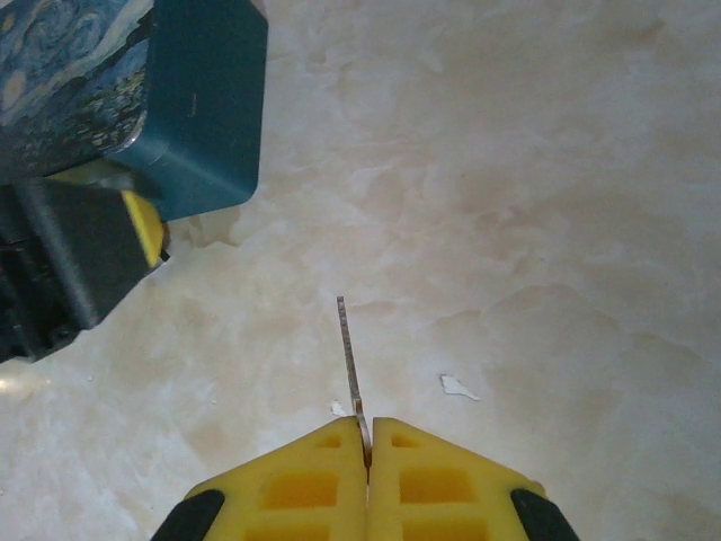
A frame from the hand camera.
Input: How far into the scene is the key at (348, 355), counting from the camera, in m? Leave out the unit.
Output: 0.192
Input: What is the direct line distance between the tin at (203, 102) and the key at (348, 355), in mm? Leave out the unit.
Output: 134
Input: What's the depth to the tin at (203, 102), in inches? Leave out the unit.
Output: 8.1
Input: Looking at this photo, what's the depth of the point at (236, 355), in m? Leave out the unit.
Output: 0.225
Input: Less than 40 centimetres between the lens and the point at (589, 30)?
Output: Yes
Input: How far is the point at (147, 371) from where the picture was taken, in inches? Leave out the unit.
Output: 9.9
